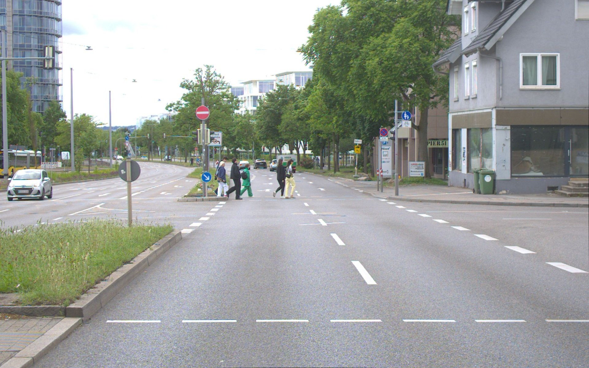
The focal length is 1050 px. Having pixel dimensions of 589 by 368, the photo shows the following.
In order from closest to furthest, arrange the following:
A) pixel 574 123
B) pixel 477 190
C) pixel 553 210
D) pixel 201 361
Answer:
pixel 201 361
pixel 553 210
pixel 574 123
pixel 477 190

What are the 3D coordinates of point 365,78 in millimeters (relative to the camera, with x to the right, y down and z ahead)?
(4209, -5846, 60949)

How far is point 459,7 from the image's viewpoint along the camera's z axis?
51.0 m

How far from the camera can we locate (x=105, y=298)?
34.9 ft

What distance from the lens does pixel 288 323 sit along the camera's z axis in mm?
10020

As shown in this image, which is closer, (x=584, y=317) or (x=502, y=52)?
(x=584, y=317)

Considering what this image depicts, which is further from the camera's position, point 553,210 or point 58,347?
point 553,210

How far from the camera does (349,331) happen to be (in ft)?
31.4

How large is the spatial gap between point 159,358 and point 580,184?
37.5 m

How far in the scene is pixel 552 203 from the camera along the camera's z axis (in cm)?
3665

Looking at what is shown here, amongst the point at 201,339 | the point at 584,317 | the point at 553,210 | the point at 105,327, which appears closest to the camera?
the point at 201,339

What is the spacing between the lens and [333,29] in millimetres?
62507

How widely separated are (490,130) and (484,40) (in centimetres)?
400

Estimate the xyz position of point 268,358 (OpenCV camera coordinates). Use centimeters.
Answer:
(-19, 139, 825)

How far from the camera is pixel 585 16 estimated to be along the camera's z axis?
143 feet

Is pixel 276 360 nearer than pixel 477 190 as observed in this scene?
Yes

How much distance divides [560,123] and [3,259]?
112 feet

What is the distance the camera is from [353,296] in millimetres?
12071

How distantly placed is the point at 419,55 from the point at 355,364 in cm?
5078

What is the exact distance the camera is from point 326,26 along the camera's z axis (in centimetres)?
6334

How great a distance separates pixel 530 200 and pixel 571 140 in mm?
6786

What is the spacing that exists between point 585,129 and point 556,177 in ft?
7.59

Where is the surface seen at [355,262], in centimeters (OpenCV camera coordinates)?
(97, 125, 1609)
